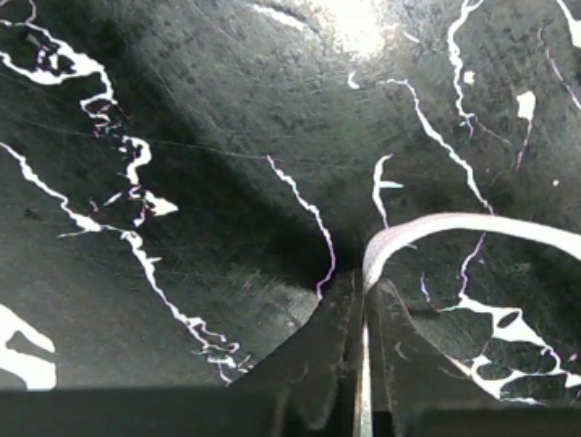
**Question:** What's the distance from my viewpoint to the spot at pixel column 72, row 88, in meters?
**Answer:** 0.113 m

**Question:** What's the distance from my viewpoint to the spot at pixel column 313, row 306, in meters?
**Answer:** 0.152 m

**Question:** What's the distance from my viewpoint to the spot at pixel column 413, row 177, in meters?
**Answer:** 0.141 m

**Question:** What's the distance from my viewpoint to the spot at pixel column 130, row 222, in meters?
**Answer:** 0.128 m

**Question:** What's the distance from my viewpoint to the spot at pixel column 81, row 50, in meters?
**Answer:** 0.110 m

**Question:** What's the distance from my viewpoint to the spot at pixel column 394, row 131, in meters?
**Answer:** 0.134 m

